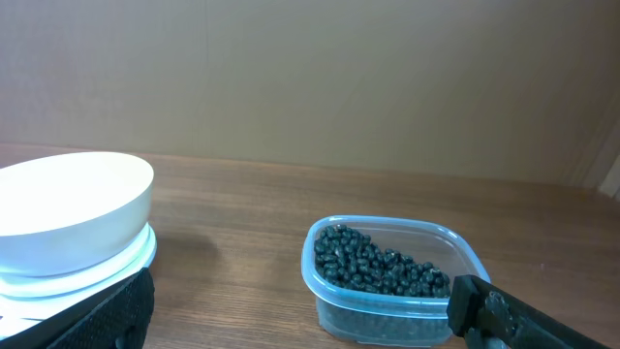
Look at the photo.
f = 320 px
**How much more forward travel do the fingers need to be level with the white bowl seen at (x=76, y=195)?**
0.254 meters

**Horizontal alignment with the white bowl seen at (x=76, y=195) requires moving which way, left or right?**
left

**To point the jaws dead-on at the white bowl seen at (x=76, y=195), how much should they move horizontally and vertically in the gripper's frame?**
0.277 meters to the left, then 0.106 meters down

